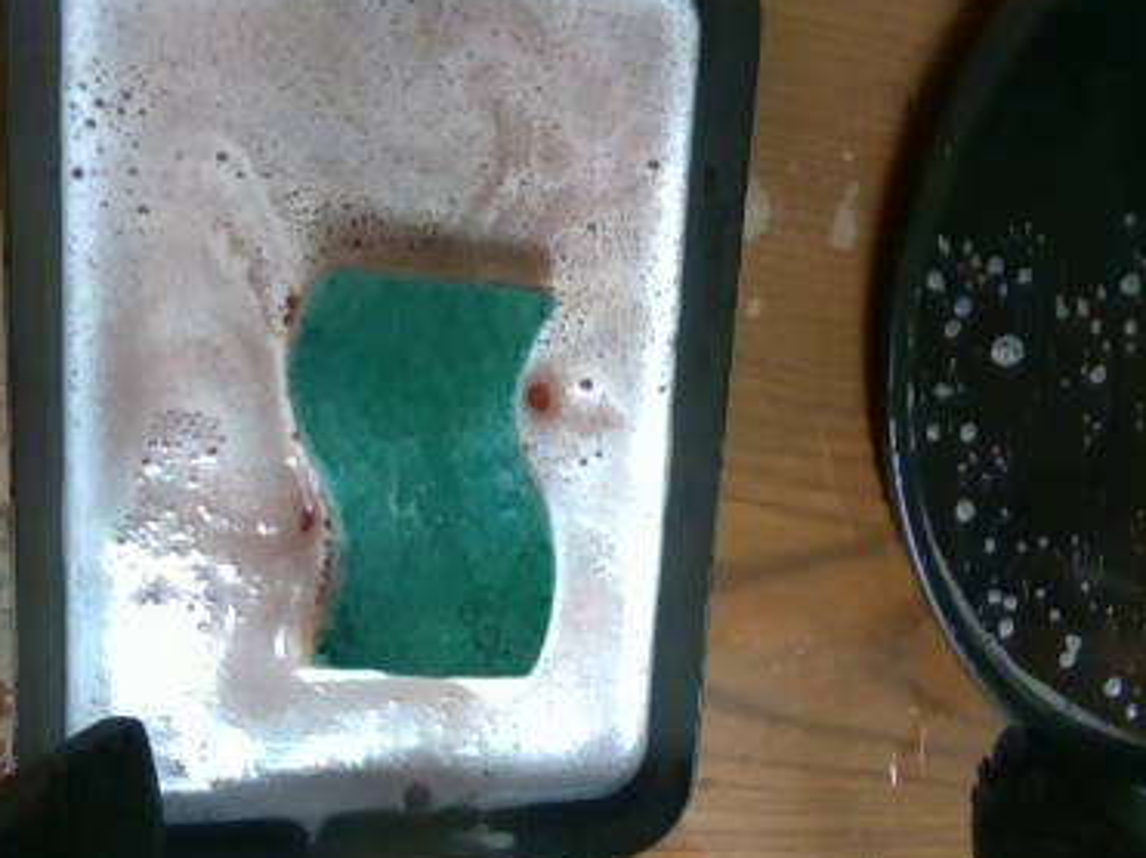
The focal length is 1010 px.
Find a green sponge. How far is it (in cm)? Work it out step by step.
Location: (409, 359)
Endpoints: (419, 278), (424, 673)
Size in the image = sqrt((424 - 419)^2 + (673 - 278)^2) = 395 px
Physical size: about 11.2 cm
Distance = focal length * physical size / size in the image = 1010 * 11.2 / 395 = 28.6 cm
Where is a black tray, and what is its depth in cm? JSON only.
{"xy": [372, 847], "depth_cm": 29.9}
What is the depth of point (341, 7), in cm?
27.2
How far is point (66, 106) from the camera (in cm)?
25.7
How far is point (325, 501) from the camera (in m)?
0.278
